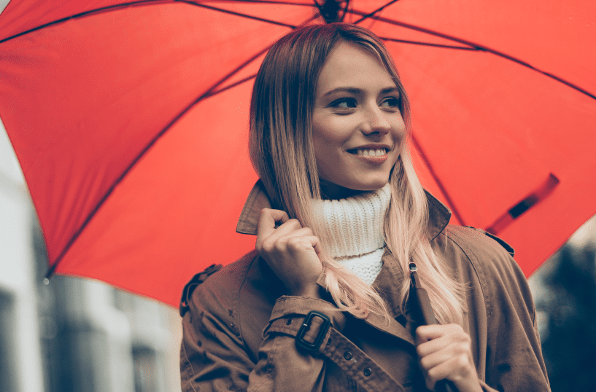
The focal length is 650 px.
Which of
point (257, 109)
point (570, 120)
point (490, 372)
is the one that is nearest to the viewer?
point (490, 372)

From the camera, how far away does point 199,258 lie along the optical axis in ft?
8.90

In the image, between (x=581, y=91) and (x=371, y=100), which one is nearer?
(x=371, y=100)

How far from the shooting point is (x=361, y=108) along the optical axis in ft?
6.38

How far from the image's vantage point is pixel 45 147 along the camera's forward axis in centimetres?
239

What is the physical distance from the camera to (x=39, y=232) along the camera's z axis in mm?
12583

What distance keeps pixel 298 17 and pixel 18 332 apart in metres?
6.66

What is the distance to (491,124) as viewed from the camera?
2.58 meters

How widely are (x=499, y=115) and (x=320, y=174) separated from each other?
95 centimetres

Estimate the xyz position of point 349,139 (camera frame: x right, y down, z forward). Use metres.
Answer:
(0.15, -0.17, 1.90)

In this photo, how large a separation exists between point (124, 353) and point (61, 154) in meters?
17.3

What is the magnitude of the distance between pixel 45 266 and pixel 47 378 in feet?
7.13

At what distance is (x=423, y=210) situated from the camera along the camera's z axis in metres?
1.98

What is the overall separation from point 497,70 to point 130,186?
1.51m

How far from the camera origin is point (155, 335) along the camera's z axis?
28.0m

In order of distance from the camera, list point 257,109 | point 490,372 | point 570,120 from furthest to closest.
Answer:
point 570,120, point 257,109, point 490,372

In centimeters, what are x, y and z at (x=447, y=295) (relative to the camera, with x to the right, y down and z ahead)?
(40, 27, 174)

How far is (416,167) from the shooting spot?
2.64 meters

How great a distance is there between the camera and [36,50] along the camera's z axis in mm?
2287

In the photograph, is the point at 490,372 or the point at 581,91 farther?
the point at 581,91

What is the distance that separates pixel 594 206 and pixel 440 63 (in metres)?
0.82

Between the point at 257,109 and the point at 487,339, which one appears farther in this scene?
the point at 257,109

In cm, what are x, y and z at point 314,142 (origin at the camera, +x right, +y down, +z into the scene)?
(5, -16, 196)
